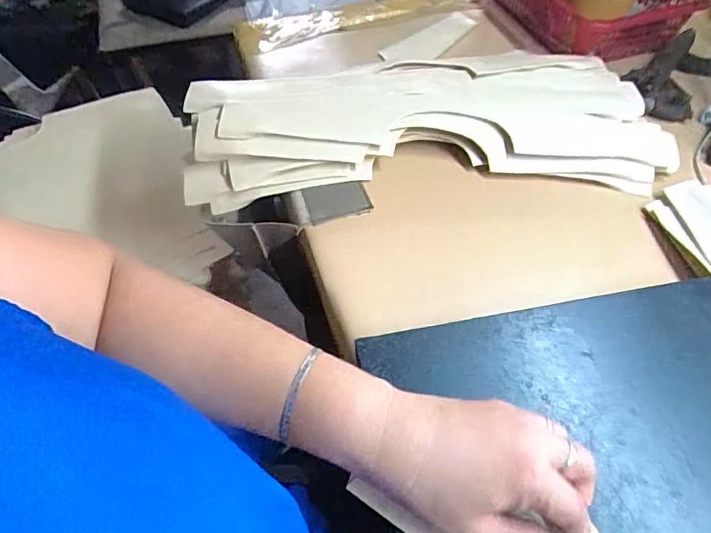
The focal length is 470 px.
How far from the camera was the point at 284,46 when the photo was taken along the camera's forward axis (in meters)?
0.626

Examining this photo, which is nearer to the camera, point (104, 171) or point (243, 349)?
point (243, 349)

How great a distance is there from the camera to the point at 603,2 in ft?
1.914

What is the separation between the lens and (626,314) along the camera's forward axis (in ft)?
1.186

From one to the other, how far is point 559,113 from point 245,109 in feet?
1.065

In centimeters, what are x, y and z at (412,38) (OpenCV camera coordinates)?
(7.5, -30.4, 63.2)

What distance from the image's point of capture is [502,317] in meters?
0.363

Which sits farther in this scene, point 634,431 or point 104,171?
point 104,171

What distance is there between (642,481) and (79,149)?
73.5 cm

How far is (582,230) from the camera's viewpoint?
17.35 inches

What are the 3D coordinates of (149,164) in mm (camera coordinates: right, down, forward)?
(-291, -143, 668)

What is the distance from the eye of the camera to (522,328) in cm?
35.6

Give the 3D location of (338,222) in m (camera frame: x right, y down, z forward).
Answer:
(-0.016, -0.041, 0.448)

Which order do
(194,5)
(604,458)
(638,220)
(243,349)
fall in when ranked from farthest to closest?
(194,5), (638,220), (604,458), (243,349)

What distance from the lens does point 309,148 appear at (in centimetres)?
46.2

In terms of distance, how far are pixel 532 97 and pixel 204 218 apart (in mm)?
372

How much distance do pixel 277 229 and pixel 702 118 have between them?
490mm

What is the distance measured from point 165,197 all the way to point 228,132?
0.806 feet

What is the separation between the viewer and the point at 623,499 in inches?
11.40

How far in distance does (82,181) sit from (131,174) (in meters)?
0.065

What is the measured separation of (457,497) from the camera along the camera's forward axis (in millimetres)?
239

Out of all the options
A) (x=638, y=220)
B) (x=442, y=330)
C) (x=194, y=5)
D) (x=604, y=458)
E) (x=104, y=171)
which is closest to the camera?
(x=604, y=458)
